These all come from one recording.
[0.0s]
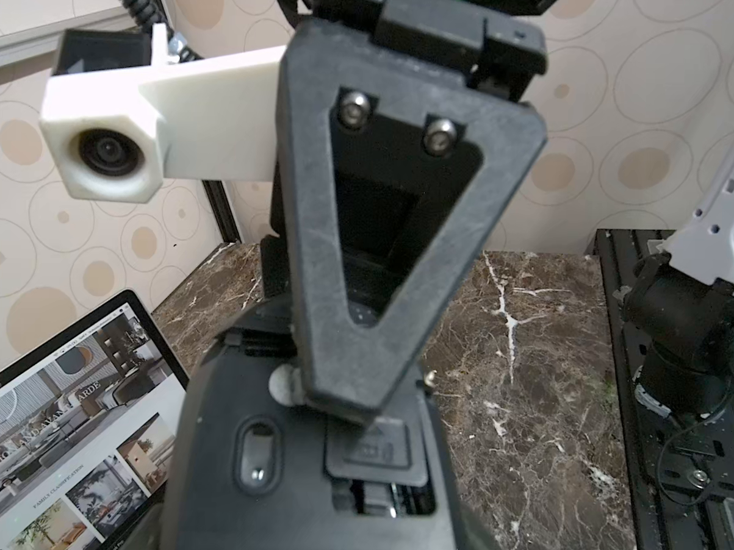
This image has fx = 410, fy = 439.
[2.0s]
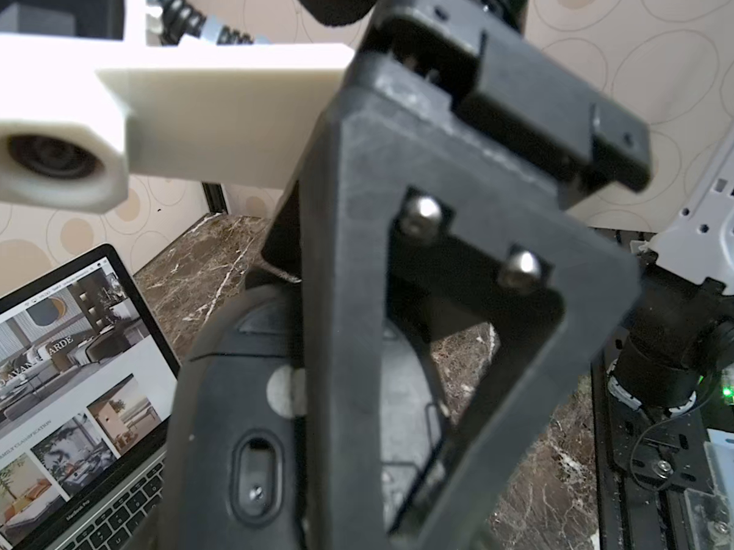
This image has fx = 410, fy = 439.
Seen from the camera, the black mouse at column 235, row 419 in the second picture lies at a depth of 7 centimeters.
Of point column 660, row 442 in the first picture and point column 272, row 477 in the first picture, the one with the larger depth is point column 660, row 442 in the first picture.
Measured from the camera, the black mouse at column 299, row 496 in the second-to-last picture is 7 centimeters away.
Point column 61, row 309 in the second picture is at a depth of 34 centimeters.
